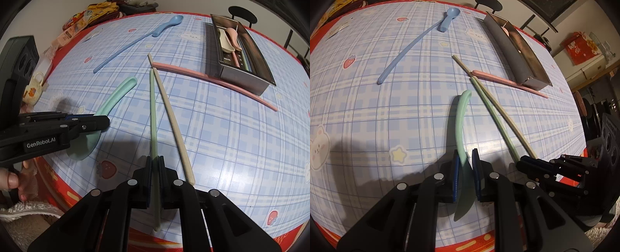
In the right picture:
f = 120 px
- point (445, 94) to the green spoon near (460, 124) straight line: 0.046 meters
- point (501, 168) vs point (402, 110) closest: Point (402, 110)
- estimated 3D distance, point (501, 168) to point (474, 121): 0.073 meters
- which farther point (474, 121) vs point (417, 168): Point (474, 121)
